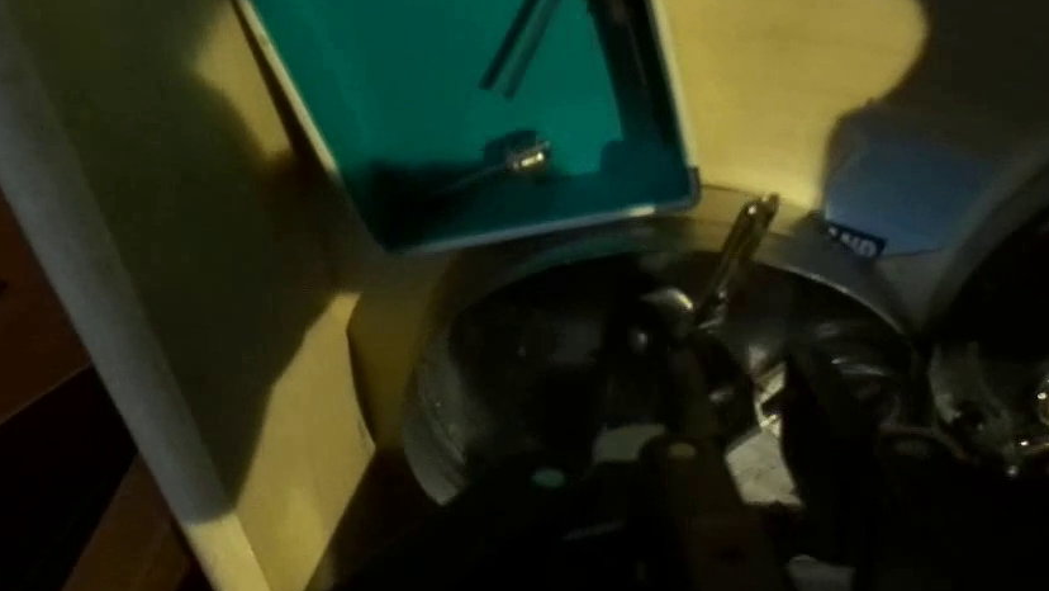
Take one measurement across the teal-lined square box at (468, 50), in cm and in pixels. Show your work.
Physical span ≈ 7.0 cm
Endpoints: (286, 92), (654, 8)
Apparent span = √((654 − 286)² + (92 − 8)²) = 377 px
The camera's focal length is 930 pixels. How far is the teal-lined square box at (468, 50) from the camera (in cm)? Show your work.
Distance from the camera = focal length × physical span ÷ apparent span = 930 × 7.0 ÷ 377 = 17.3 cm
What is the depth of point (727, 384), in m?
0.232
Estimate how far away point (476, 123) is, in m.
0.185
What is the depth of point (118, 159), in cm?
13.2
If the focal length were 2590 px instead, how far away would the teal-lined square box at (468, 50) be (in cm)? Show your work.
Distance from the camera = focal length × physical span ÷ apparent span = 2590 × 7.0 ÷ 377 = 48.1 cm
